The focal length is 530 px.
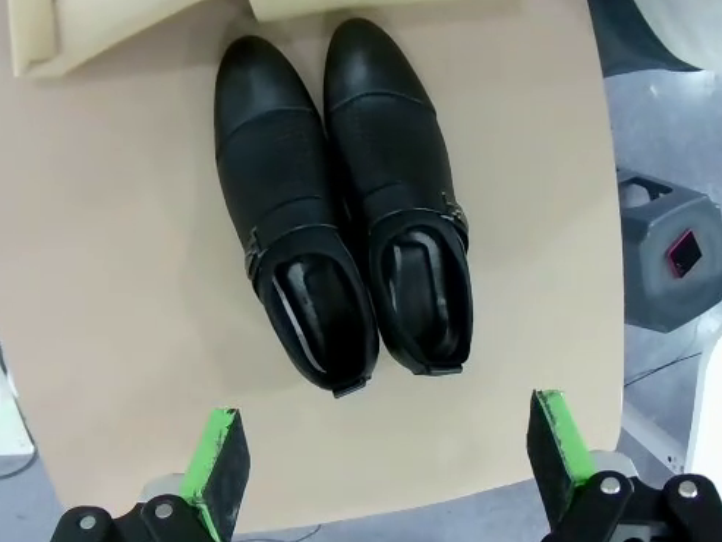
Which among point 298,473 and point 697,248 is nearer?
point 298,473

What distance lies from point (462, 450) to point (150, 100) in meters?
0.422

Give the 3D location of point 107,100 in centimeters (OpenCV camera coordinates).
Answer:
(-21.0, -14.2, 39.0)

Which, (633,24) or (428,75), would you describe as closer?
(428,75)

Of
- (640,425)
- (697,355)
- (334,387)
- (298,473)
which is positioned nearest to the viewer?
(334,387)

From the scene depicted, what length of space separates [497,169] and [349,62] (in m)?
0.154

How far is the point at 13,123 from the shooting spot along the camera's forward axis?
1.265 ft

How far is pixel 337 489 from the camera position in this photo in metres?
0.481

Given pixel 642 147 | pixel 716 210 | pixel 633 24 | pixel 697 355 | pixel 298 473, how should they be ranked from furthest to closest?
pixel 697 355
pixel 642 147
pixel 716 210
pixel 633 24
pixel 298 473

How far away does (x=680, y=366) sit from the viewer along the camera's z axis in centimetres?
149.8

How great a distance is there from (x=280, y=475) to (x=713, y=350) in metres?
0.468

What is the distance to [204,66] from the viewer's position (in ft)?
1.289

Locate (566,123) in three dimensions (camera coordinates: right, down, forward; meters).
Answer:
(0.180, -0.128, 0.429)

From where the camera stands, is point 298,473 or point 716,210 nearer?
point 298,473

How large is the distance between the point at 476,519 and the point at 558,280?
52.68 inches

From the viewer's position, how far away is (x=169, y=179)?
40.9 cm

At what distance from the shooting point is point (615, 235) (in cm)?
45.5

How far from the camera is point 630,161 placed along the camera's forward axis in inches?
52.26

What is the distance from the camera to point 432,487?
0.491m

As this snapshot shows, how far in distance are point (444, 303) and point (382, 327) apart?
0.046 metres

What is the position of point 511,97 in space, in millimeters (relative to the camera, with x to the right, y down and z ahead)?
(128, -146, 420)

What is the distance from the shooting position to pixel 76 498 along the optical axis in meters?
0.467

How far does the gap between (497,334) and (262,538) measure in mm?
1345
